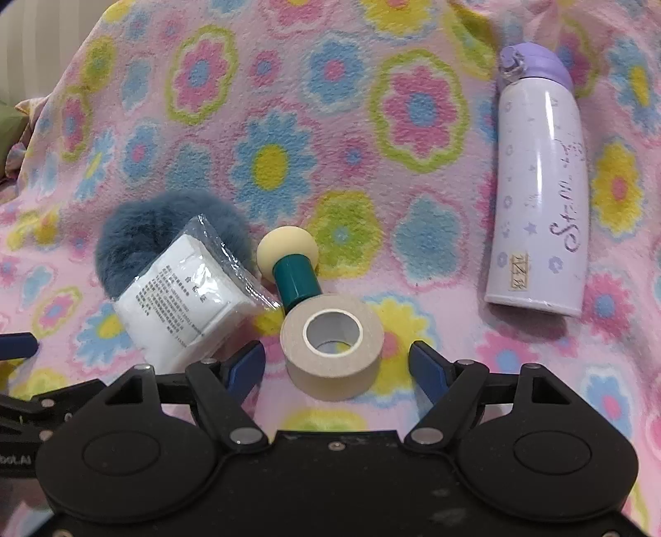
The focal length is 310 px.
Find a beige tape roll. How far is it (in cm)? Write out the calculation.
Pixel: (317, 331)
Opposite edges: (286, 358), (384, 334)
Apparent size = sqrt((384 - 286)^2 + (358 - 334)^2) = 101 px
Real size: about 4.5 cm
Distance from the camera = focal length * real size / apparent size = 310 * 4.5 / 101 = 13.8 cm
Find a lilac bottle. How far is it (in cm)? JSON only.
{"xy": [538, 267], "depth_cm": 13.4}
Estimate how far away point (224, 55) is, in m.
0.173
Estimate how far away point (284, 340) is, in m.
0.136
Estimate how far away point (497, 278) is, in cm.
15.5
